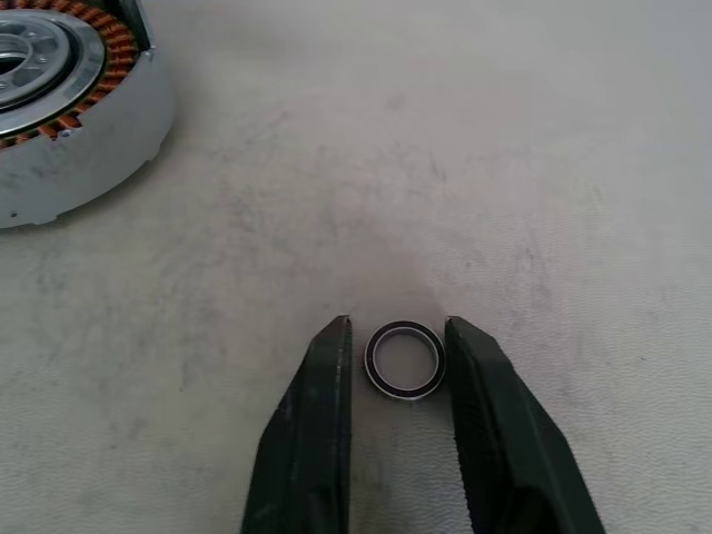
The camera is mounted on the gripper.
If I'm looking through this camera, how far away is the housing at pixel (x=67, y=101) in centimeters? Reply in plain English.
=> The camera's distance to the housing at pixel (x=67, y=101) comes out to 12.0 centimetres.
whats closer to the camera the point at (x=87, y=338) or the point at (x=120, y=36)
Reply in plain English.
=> Between the point at (x=87, y=338) and the point at (x=120, y=36), the one more in the foreground is the point at (x=87, y=338).
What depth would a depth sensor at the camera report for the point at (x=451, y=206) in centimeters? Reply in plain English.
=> Along the camera's viewing axis, the point at (x=451, y=206) is 13.2 centimetres out.
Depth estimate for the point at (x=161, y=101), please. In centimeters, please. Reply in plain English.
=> The photo places the point at (x=161, y=101) at a depth of 13.1 centimetres.
